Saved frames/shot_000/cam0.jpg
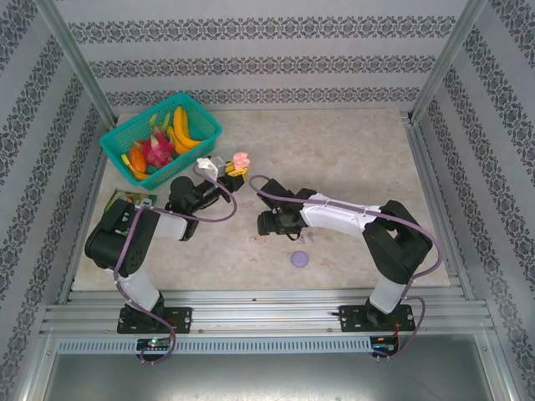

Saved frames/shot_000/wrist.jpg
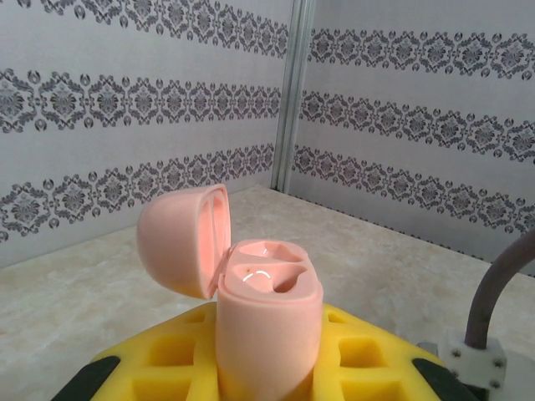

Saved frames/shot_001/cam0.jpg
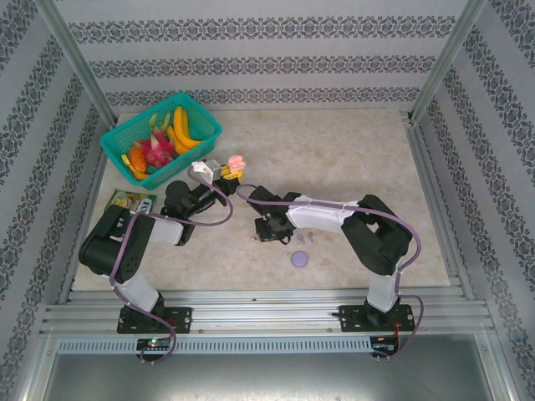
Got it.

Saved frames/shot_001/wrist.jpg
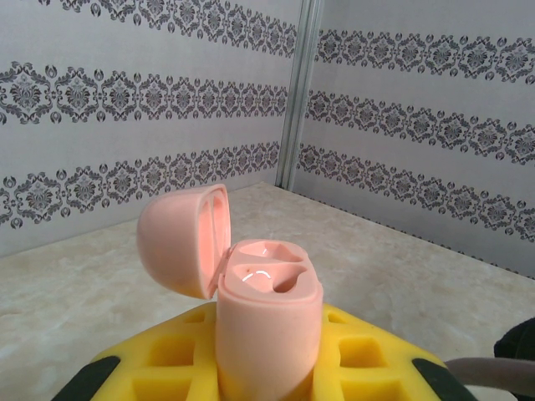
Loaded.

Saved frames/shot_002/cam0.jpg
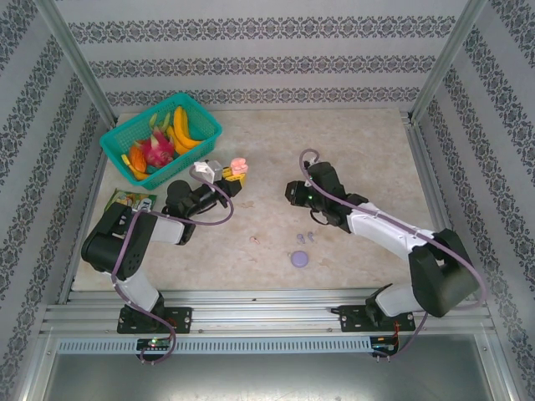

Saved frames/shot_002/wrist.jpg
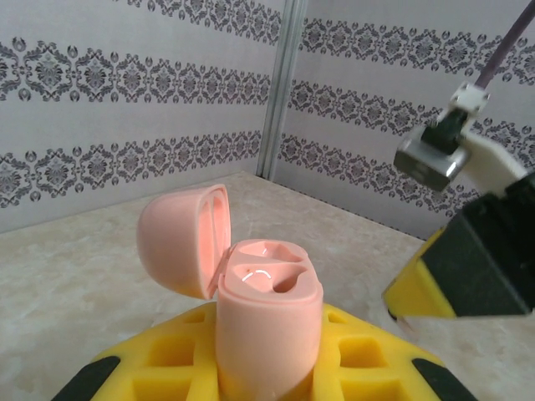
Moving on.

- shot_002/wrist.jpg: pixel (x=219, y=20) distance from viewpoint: 60.1 cm
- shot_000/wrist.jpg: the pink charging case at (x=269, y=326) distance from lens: 5.5 cm
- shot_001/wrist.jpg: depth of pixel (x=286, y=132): 84.5 cm
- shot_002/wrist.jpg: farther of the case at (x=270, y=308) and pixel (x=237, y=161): pixel (x=237, y=161)
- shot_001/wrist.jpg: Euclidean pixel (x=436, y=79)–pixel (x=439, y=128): 9.4 cm
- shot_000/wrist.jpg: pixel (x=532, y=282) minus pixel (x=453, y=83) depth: -8.9 cm
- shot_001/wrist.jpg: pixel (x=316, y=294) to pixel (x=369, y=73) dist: 75.0 cm
